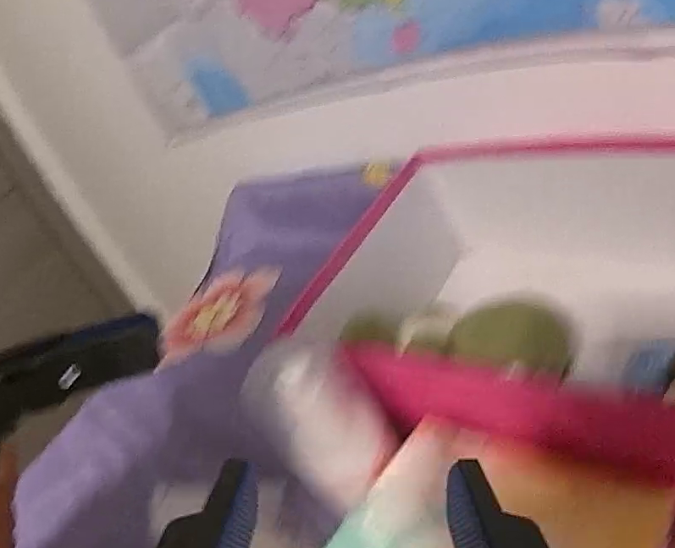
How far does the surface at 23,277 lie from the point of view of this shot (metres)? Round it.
Maybe 1.28 metres.
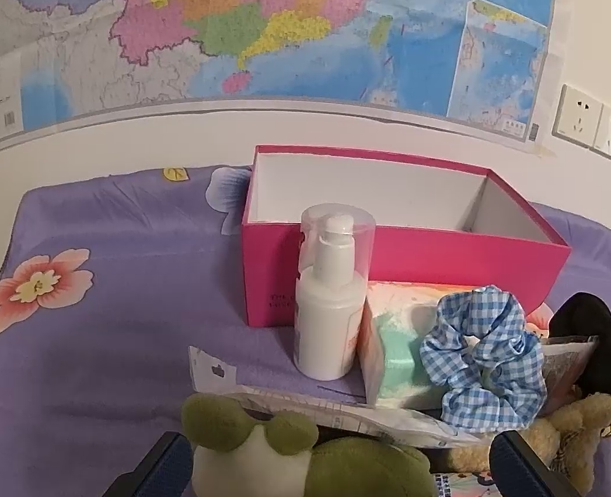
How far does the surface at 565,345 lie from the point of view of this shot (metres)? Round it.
Maybe 0.18 metres.
